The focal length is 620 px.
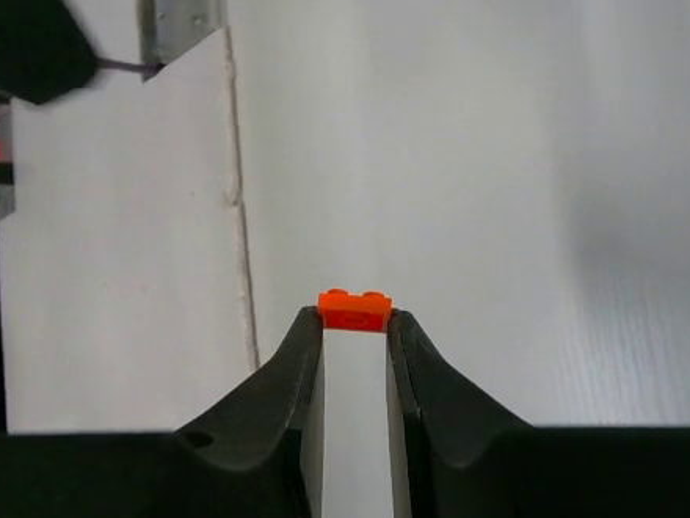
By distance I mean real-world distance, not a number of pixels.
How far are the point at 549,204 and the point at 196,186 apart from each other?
28.9 cm

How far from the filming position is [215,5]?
17.34 inches

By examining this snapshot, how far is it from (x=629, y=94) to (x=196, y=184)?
32.3 cm

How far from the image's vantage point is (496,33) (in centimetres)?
27.2

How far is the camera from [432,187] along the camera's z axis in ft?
0.996

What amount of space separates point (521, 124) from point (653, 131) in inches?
2.25

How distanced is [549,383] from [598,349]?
0.028m

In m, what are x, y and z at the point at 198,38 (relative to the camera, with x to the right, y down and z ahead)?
(-0.108, -0.163, 0.453)

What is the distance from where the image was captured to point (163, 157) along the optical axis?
1.641ft

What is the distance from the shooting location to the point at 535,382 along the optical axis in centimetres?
26.5

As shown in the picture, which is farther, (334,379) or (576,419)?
(334,379)

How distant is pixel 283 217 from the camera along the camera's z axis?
0.394m

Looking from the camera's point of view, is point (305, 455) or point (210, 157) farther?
point (210, 157)

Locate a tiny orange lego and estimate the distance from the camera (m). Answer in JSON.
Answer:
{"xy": [355, 310], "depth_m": 0.135}

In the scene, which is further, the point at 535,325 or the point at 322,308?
the point at 535,325

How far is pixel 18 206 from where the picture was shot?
80.7 cm

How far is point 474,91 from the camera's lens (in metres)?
0.283

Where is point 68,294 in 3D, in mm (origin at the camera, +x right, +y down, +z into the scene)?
(-297, 37, 673)
